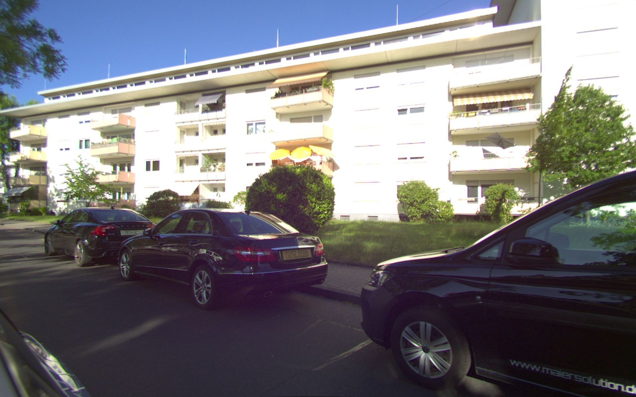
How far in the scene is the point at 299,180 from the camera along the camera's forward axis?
1219 cm

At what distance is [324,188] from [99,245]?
24.3 feet

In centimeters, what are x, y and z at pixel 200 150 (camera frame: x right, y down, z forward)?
(-1050, -428, 3078)

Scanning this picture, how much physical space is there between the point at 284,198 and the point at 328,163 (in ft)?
46.3

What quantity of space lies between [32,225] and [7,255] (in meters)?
17.6

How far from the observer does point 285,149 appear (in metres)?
28.2

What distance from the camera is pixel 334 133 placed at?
86.2ft

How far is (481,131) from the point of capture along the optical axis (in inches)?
887

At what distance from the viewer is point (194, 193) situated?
32.8 meters

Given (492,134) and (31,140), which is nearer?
(492,134)

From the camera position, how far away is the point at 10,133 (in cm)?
3933

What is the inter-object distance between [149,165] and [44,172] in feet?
50.6

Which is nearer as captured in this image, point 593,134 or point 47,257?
point 47,257

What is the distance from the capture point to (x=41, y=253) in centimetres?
996

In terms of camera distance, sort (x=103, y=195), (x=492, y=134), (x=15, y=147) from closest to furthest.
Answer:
(x=492, y=134)
(x=103, y=195)
(x=15, y=147)

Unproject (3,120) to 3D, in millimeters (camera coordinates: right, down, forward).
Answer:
(-38180, -9195, 40801)

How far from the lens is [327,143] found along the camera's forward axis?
26624mm

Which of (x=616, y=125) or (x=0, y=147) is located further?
(x=0, y=147)

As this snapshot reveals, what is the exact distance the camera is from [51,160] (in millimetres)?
38361

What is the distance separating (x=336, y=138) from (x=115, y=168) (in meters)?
26.6

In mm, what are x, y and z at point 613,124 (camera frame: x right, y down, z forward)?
(14251, -3369, 15651)

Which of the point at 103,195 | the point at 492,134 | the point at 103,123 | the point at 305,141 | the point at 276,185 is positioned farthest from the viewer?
the point at 103,123

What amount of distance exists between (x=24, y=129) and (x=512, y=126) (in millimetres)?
52087
